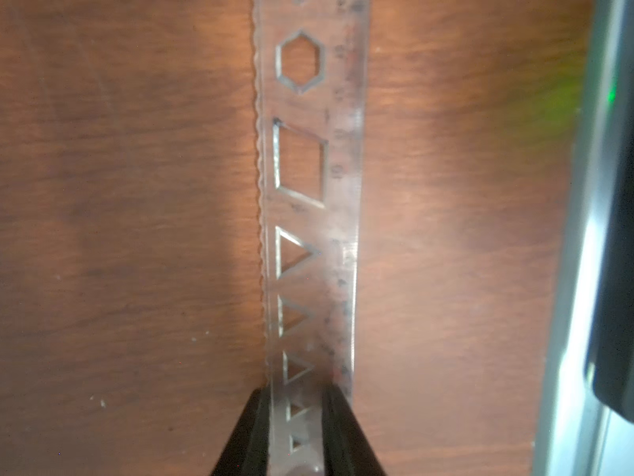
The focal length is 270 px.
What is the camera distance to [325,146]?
3.12 inches

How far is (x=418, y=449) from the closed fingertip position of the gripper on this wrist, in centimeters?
5.4

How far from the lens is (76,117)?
7.4 cm

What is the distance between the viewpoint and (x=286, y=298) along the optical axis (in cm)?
8.7

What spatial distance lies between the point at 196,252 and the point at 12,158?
0.200ft

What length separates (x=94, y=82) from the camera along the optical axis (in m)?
0.072

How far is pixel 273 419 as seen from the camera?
9.4 cm

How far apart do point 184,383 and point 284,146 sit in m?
0.087

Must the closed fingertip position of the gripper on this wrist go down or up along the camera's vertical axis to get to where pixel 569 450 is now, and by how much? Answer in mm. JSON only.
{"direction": "down", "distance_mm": 26}

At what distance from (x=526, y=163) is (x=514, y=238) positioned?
0.87 inches

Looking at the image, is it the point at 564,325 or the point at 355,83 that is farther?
the point at 564,325

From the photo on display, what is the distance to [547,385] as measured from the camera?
104mm

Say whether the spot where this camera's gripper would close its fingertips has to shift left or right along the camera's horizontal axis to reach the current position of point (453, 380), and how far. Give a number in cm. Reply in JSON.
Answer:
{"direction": "right", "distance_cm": 5.6}

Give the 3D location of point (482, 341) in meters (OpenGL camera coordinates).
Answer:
(0.058, -0.034, -0.098)

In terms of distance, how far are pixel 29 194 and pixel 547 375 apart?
0.186 metres

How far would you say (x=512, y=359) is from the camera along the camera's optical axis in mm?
100

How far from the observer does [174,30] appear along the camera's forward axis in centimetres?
7.1

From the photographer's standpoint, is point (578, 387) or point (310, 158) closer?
point (310, 158)

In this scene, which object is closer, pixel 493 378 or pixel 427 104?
pixel 427 104

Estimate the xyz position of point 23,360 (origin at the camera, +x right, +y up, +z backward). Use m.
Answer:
(-0.108, -0.042, -0.090)

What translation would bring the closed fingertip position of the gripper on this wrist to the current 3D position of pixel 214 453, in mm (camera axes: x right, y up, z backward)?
(-35, -29, -8)

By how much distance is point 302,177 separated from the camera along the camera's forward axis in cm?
8.0

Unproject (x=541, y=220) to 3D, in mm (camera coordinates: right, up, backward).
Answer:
(72, 5, -91)

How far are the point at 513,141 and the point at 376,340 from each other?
72mm

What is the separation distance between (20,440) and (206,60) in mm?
152
